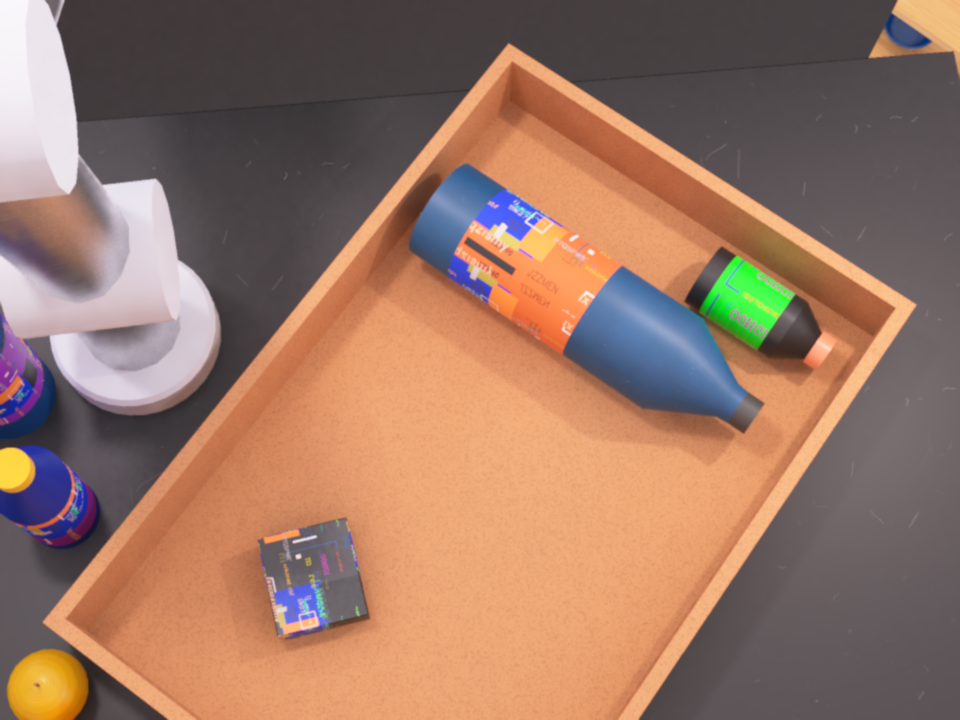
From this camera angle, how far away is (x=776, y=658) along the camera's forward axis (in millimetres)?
1204

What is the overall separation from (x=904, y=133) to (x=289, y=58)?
610 millimetres

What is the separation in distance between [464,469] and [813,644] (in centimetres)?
31.2

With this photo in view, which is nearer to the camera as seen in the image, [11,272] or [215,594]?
[11,272]

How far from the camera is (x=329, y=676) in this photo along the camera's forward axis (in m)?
1.195

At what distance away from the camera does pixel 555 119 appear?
132.1 cm

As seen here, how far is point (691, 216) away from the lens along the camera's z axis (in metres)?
1.312

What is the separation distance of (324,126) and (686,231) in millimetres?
331

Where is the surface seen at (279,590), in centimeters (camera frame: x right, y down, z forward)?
(-15.7, 18.0, 118.8)

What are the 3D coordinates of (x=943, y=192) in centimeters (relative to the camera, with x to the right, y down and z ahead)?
(40.5, -14.6, 132.8)

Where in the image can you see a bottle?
(46,497)

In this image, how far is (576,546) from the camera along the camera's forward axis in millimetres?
1227

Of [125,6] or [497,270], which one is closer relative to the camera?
[497,270]

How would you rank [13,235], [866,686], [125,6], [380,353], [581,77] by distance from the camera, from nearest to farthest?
[13,235], [866,686], [380,353], [125,6], [581,77]

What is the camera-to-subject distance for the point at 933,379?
127.6cm

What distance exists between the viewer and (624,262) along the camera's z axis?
130.3cm

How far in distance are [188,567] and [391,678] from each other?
18.6 cm

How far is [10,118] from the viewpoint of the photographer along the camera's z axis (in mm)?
737
